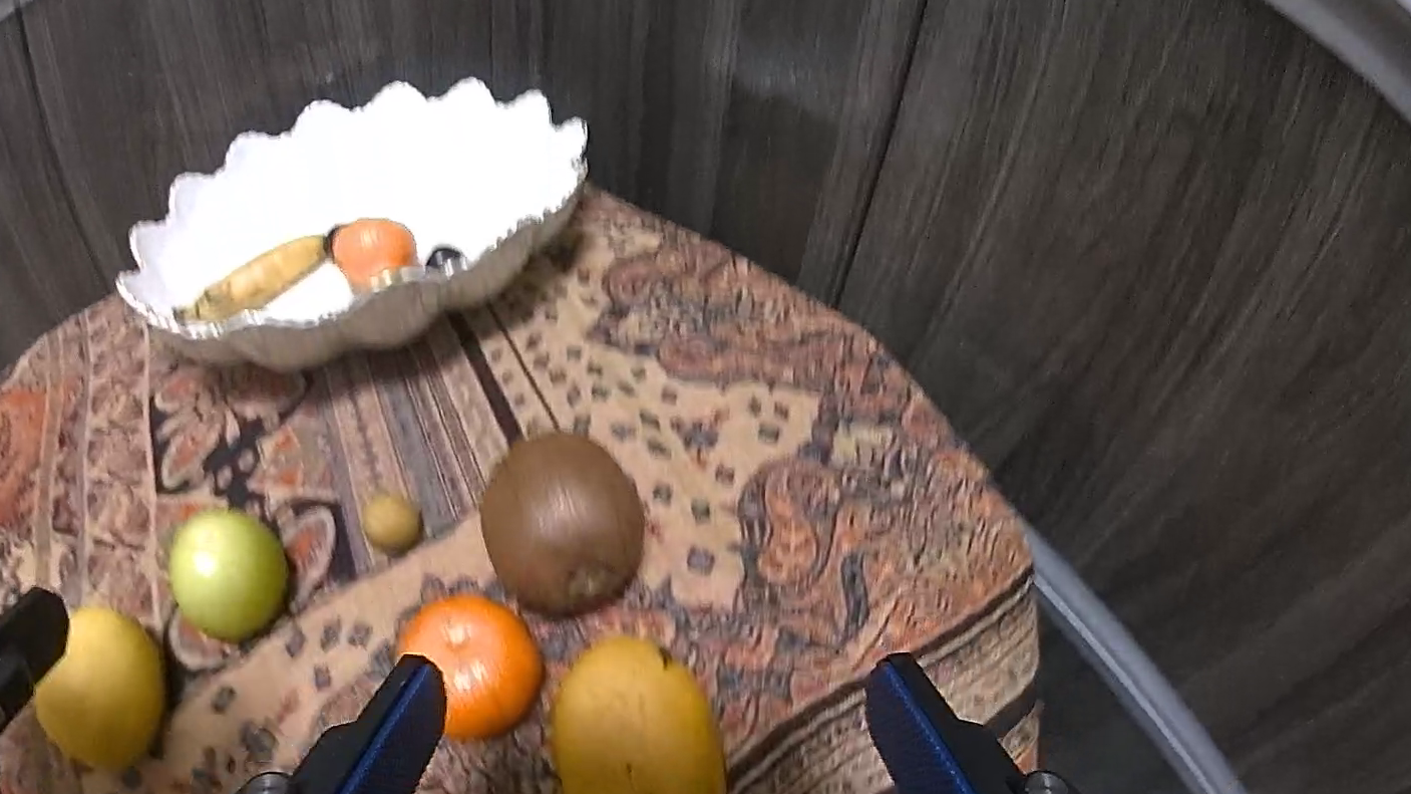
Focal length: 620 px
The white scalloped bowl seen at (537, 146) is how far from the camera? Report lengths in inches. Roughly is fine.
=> About 13 inches from the camera.
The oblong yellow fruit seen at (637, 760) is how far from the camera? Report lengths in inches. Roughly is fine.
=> About 6 inches from the camera.
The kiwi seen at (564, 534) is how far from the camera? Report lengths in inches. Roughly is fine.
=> About 8 inches from the camera.
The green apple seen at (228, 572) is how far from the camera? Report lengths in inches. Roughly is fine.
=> About 7 inches from the camera.
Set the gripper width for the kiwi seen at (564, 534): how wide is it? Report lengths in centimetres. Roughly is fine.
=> Close to 5 centimetres.
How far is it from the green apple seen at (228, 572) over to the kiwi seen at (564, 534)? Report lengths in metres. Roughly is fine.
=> Straight line: 0.12 metres.
